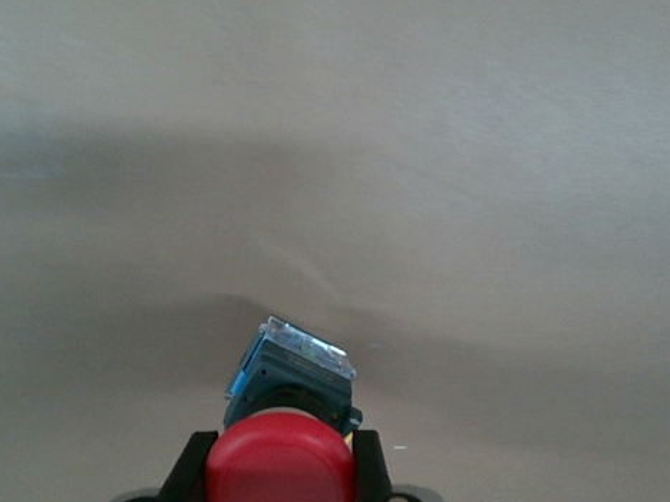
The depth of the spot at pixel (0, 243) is 0.232 m.
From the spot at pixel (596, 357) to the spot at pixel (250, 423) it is 0.173 m.
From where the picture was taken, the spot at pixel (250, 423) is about 0.135 m away.
